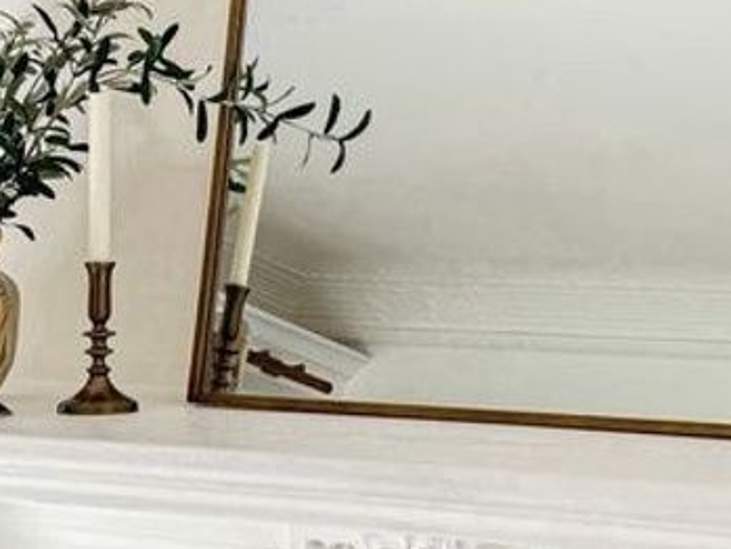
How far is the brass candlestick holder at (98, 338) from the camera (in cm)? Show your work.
Edges: (93, 260), (98, 416)
Real size ≈ 15.9 cm
Size in the image = √((98 − 93)² + (416 − 260)²) = 156 px
Focal length ≈ 1700 px
Distance = focal length × real size ÷ size in the image = 1700 × 15.9 ÷ 156 = 173.3 cm
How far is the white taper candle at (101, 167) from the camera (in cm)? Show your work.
Edges: (100, 93), (99, 263)
Real size ≈ 17.2 cm
Size in the image = √((100 − 99)² + (263 − 93)²) = 170 px
Distance = focal length × real size ÷ size in the image = 1700 × 17.2 ÷ 170 = 172.0 cm
